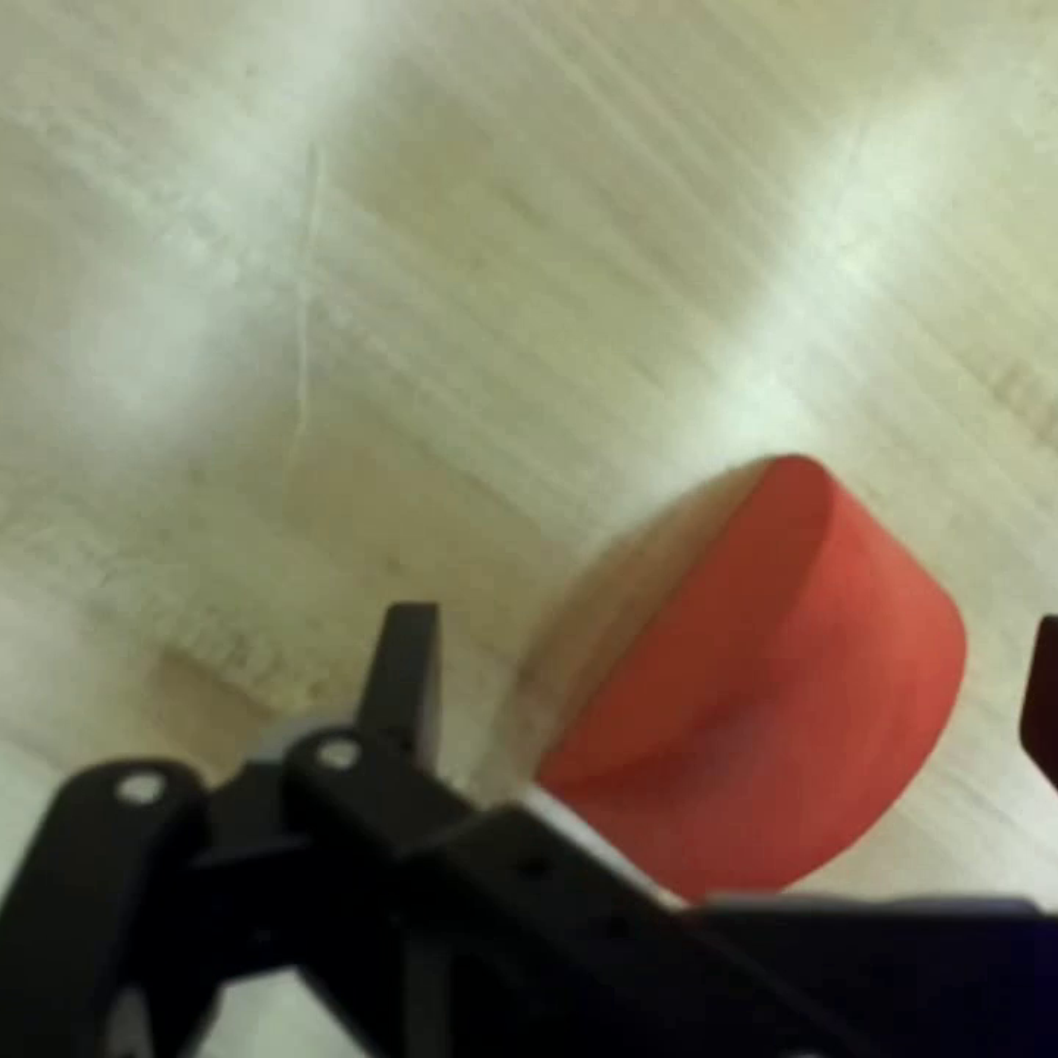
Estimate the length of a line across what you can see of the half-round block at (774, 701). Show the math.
Actual span ≈ 5.4 cm
Edges: (657, 610), (897, 797)
Span in pixels = √((897 − 657)² + (797 − 610)²) = 304 px
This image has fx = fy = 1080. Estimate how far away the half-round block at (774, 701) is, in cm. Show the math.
Distance from the camera = focal length × actual span ÷ span in pixels = 1080 × 5.4 ÷ 304 = 19.2 cm
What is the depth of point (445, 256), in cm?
19.5
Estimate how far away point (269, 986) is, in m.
0.192
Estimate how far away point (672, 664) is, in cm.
19.4
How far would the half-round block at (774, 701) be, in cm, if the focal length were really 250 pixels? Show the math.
Distance from the camera = focal length × actual span ÷ span in pixels = 250 × 5.4 ÷ 304 = 4.4 cm
